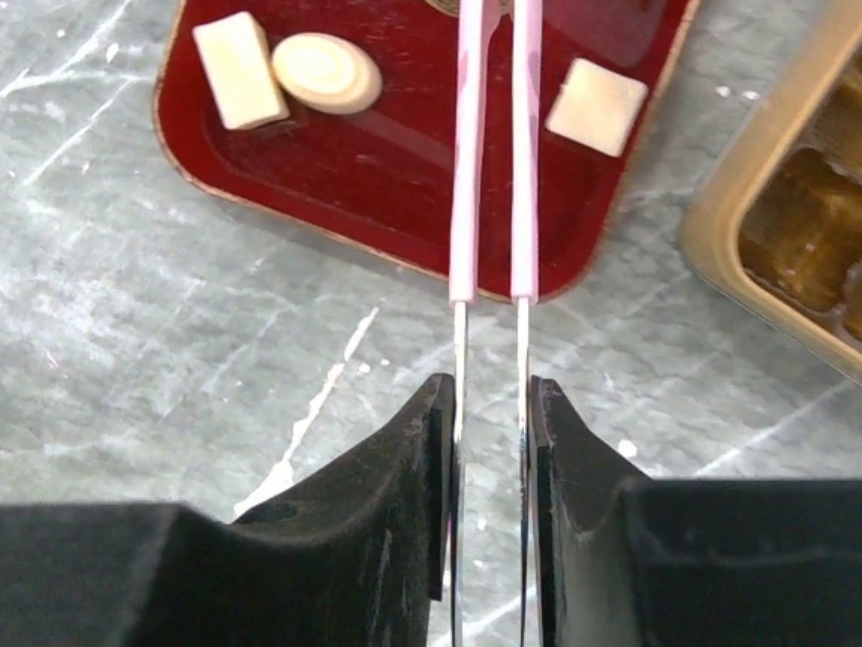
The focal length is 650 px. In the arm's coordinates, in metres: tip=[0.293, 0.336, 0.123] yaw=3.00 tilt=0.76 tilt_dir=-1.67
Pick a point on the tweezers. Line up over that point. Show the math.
Tweezers: at (479, 2)
Going straight down, the gripper lands at: (518, 324)
Gap right in the picture ≈ -0.005 m
Gap up in the picture ≈ 0.090 m
Picture right, in the arm's axes = (cos(yaw), sin(yaw)) = (cos(3.00), sin(3.00)) = (-0.990, 0.141)
Picture up, in the arm's axes = (-sin(yaw), cos(yaw)) = (-0.141, -0.990)
Move = gap right * picture right + gap up * picture up = -0.005 * (-0.990, 0.141) + 0.090 * (-0.141, -0.990) = (-0.008, -0.090) m
New position = tip + move = (0.293, 0.336) + (-0.008, -0.090) = (0.285, 0.246) m
Distance to move = sqrt((-0.008)^2 + (-0.090)^2) = 0.090 m
Lined up before the move (within 0.02 m)? 0.090 >= 0.02, so no
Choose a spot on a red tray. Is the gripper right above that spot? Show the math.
Red tray: at (352, 174)
Going straight down, the gripper lands at: (518, 324)
Gap right in the picture ≈ -0.063 m
Gap up in the picture ≈ 0.059 m
Picture right, in the arm's axes = (cos(yaw), sin(yaw)) = (cos(3.00), sin(3.00)) = (-0.990, 0.141)
Picture up, in the arm's axes = (-sin(yaw), cos(yaw)) = (-0.141, -0.990)
Move = gap right * picture right + gap up * picture up = -0.063 * (-0.990, 0.141) + 0.059 * (-0.141, -0.990) = (0.054, -0.067) m
New position = tip + move = (0.293, 0.336) + (0.054, -0.067) = (0.347, 0.269) m
Distance to move = sqrt(0.054^2 + (-0.067)^2) = 0.086 m
Lined up (within 0.02 m)? 0.086 >= 0.02, so no
